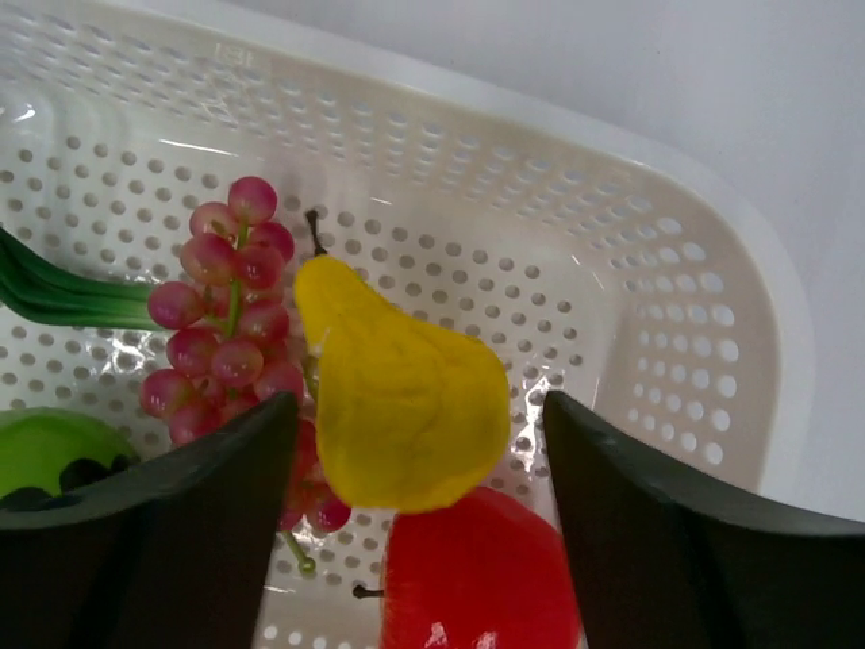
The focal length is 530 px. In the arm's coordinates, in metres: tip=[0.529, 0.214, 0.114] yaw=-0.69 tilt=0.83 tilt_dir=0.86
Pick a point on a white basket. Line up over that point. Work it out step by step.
White basket: pixel (521, 223)
Spot straight below the gripper: (419, 400)
Gap right in the picture ≈ 0.044 m
Gap up in the picture ≈ 0.062 m
Picture right, in the arm's axes = (cos(yaw), sin(yaw)) = (cos(-0.69), sin(-0.69)) = (0.771, -0.637)
Picture up, in the arm's axes = (-sin(yaw), cos(yaw)) = (0.637, 0.771)
Move = gap right × picture right + gap up × picture up = 0.044 × (0.771, -0.637) + 0.062 × (0.637, 0.771) = (0.073, 0.020) m
New position = tip + move = (0.529, 0.214) + (0.073, 0.020) = (0.602, 0.234) m
Length of the move = √(0.073² + 0.020²) = 0.076 m
Lined up already (within 0.02 m)? 0.076 ≥ 0.02, so no
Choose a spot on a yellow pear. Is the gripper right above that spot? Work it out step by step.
Yellow pear: pixel (412, 426)
Spot straight below the gripper: (419, 400)
Gap right in the picture ≈ -0.002 m
Gap up in the picture ≈ -0.004 m
Picture right, in the arm's axes = (cos(yaw), sin(yaw)) = (cos(-0.69), sin(-0.69)) = (0.771, -0.637)
Picture up, in the arm's axes = (-sin(yaw), cos(yaw)) = (0.637, 0.771)
Move = gap right × picture right + gap up × picture up = -0.002 × (0.771, -0.637) + (-0.004) × (0.637, 0.771) = (-0.004, -0.002) m
New position = tip + move = (0.529, 0.214) + (-0.004, -0.002) = (0.525, 0.212) m
Length of the move = √((-0.004)² + (-0.002)²) = 0.004 m
Lined up (within 0.02 m)? 0.004 < 0.02, so yes
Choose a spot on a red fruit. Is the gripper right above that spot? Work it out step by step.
Red fruit: pixel (454, 587)
Spot straight below the gripper: (419, 400)
Gap right in the picture ≈ 0.013 m
Gap up in the picture ≈ -0.066 m
Picture right, in the arm's axes = (cos(yaw), sin(yaw)) = (cos(-0.69), sin(-0.69)) = (0.771, -0.637)
Picture up, in the arm's axes = (-sin(yaw), cos(yaw)) = (0.637, 0.771)
Move = gap right × picture right + gap up × picture up = 0.013 × (0.771, -0.637) + (-0.066) × (0.637, 0.771) = (-0.032, -0.059) m
New position = tip + move = (0.529, 0.214) + (-0.032, -0.059) = (0.497, 0.155) m
Length of the move = √((-0.032)² + (-0.059)²) = 0.067 m
Lined up (within 0.02 m)? 0.067 ≥ 0.02, so no
